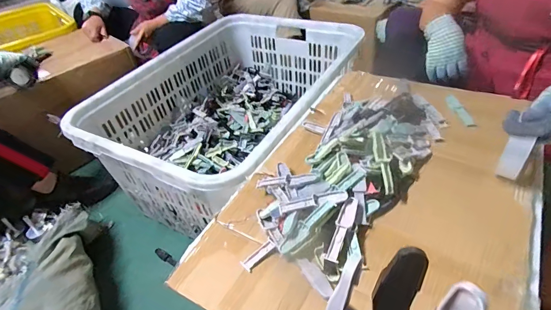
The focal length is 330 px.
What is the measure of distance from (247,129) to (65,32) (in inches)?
35.89

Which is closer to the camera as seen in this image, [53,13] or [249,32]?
[249,32]

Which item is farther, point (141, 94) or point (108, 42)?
point (108, 42)

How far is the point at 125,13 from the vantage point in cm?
145.7

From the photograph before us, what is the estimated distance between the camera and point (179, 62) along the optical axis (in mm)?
1178

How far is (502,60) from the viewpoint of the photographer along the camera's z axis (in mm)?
897

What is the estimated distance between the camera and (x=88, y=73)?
1.217 m

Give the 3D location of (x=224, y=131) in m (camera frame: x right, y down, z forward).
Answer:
(-0.182, -0.082, 1.183)

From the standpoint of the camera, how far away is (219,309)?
1.439ft

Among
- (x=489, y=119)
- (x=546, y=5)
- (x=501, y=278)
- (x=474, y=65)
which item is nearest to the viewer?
(x=501, y=278)

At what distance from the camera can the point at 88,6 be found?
1.352 meters

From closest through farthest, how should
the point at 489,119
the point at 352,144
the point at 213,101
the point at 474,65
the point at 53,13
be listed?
the point at 352,144 → the point at 489,119 → the point at 474,65 → the point at 213,101 → the point at 53,13

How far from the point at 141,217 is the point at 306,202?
0.782m

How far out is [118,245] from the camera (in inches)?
40.37

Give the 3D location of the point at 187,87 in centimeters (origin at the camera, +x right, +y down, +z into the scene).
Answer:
(-31.9, -24.7, 121.9)

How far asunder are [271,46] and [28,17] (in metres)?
1.276

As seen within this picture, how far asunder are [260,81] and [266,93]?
2.69 inches

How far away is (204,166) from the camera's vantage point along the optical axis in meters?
1.024

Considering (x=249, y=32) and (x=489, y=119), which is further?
(x=249, y=32)

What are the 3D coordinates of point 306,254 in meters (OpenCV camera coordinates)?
(0.043, 0.140, 0.474)

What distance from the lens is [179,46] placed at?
117.1cm

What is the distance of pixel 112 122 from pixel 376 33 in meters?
1.107

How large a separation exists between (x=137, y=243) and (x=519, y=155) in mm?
992
